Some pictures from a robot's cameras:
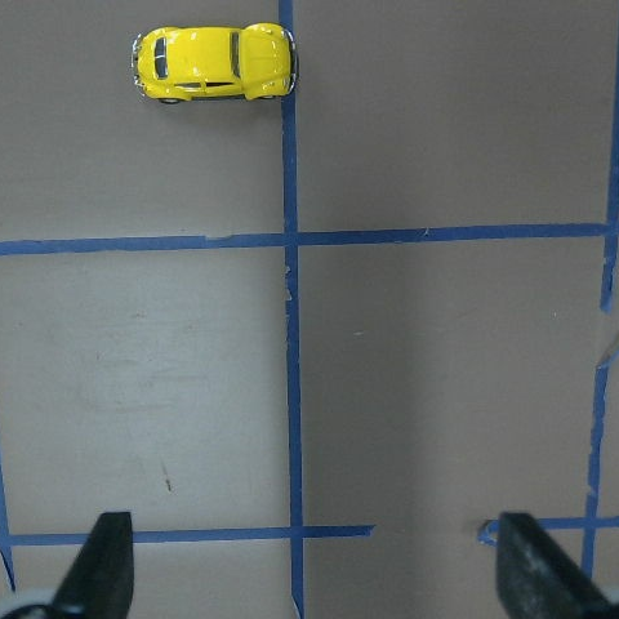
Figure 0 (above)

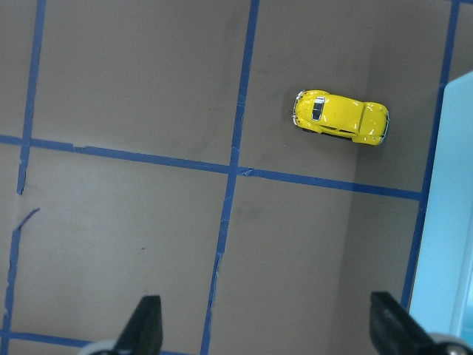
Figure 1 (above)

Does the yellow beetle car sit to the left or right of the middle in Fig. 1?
right
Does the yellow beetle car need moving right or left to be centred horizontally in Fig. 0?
right
